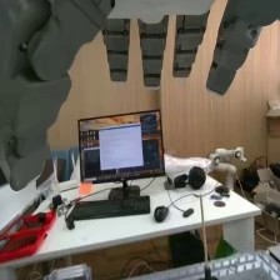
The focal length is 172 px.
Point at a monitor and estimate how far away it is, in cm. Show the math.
Pixel: (123, 147)
Edges: (80, 153), (163, 146)
Apparent size = sqrt((163 - 80)**2 + (153 - 146)**2) = 83 px
Physical size ~ 51.9 cm
Depth = focal length * physical size / apparent size = 172 * 51.9 / 83 = 107.6 cm
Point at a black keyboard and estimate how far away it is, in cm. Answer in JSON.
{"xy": [109, 209], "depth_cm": 92.1}
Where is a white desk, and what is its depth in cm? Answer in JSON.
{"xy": [134, 233], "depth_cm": 73.7}
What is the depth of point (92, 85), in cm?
254.3
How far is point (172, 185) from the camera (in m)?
1.144
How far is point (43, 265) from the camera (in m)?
1.428
